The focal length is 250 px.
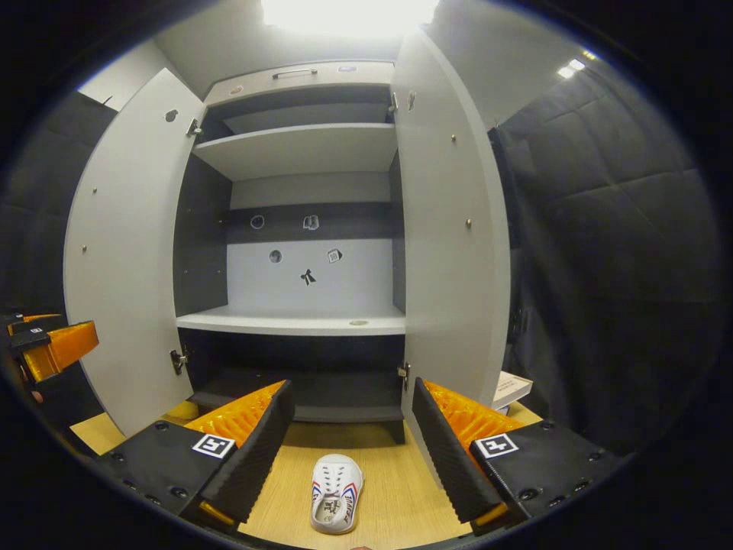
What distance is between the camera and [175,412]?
1.109 ft

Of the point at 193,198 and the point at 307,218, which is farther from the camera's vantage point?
the point at 307,218

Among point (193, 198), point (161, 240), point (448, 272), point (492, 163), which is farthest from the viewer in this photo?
point (193, 198)

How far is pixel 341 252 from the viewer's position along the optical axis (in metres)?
0.66

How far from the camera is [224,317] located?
454 mm

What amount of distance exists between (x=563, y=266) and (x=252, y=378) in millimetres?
1073

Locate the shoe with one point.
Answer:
(335, 493)

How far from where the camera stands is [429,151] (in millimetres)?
257

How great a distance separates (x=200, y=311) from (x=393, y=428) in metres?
0.54

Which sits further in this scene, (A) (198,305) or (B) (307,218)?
(B) (307,218)

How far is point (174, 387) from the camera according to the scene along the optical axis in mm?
306

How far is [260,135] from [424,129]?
35.6 cm

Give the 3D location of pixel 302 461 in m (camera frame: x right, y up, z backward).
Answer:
(-0.118, -0.409, -0.327)

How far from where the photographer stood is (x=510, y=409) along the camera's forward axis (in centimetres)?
48.7

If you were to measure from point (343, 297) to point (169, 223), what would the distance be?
1.600 ft

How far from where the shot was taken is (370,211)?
664 mm

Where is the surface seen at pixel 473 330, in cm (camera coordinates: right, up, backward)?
(8.6, -4.9, -17.6)

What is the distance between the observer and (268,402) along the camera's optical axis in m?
0.10
